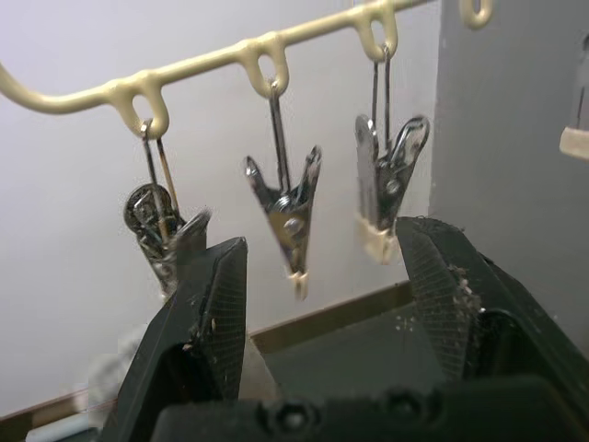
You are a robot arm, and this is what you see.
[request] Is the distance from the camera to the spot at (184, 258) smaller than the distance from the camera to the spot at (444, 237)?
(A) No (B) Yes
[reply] (A)
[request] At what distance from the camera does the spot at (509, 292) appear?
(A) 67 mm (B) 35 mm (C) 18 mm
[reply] (A)
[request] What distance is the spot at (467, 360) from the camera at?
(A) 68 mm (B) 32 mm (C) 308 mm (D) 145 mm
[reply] (A)
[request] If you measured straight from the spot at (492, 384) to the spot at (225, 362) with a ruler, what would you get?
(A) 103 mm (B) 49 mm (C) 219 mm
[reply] (B)
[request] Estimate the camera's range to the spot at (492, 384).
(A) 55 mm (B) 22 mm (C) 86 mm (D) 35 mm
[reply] (A)
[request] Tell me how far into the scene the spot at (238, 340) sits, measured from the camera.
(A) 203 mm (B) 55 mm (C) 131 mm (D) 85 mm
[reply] (D)
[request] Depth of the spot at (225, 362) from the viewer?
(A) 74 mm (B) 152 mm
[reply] (A)
